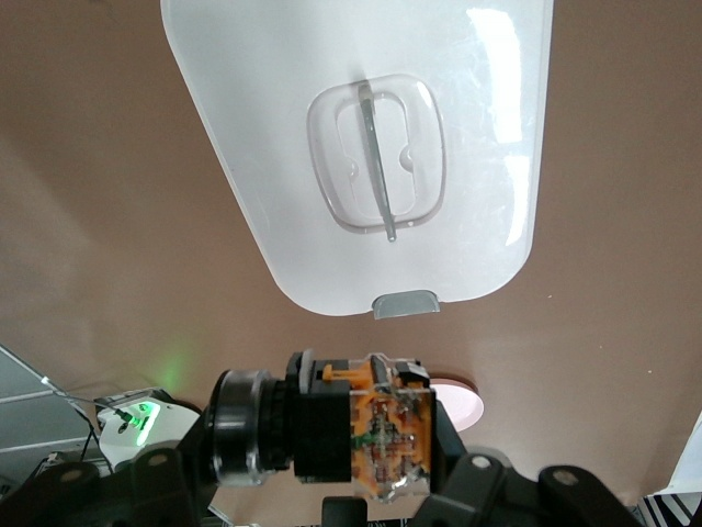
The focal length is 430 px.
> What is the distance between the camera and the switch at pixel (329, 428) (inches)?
4.6 inches
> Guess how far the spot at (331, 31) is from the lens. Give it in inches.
10.1 inches
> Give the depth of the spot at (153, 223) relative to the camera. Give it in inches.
21.4 inches
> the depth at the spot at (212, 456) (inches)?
4.9 inches
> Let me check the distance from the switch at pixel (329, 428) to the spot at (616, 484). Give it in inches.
49.7 inches
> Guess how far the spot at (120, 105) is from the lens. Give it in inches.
17.5 inches
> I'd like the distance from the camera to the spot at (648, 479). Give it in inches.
40.8 inches
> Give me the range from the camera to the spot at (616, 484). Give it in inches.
41.8 inches
